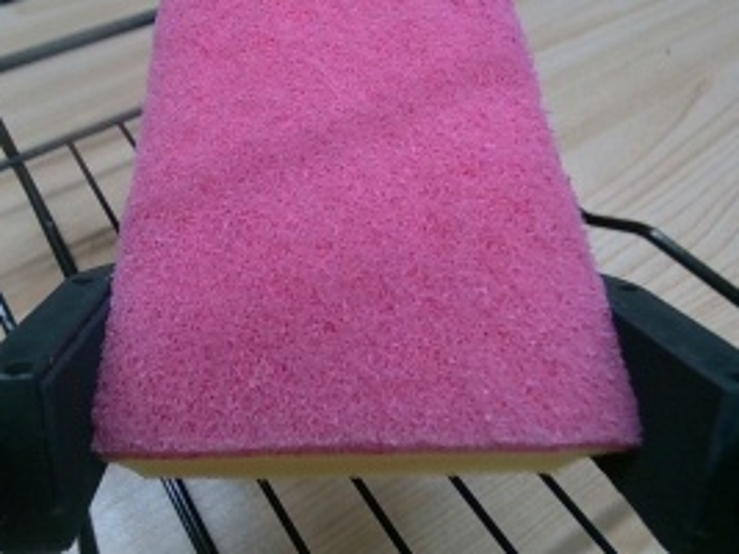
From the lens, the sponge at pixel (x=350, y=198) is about 0.081 metres away.
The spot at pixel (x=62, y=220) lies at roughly 0.208 metres from the camera.
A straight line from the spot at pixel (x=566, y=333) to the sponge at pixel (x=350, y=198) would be 0.032 metres long.
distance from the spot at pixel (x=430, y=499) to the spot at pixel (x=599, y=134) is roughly 0.169 metres
